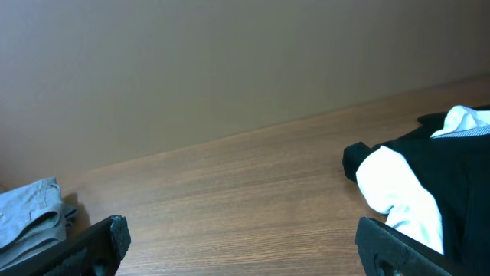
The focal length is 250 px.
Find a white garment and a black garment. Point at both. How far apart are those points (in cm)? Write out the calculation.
White garment: pixel (396, 196), depth: about 27.5 cm
Black garment: pixel (448, 161), depth: about 30.9 cm
Difference across the image: about 9.4 cm
Depth difference = 30.9 - 27.5 = 3.4 cm
Distance = sqrt(difference across the image^2 + depth difference^2) = sqrt(9.4^2 + 3.4^2) = 10.0 cm
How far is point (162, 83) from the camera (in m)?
0.604
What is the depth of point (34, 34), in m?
0.573
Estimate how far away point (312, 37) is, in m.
0.517
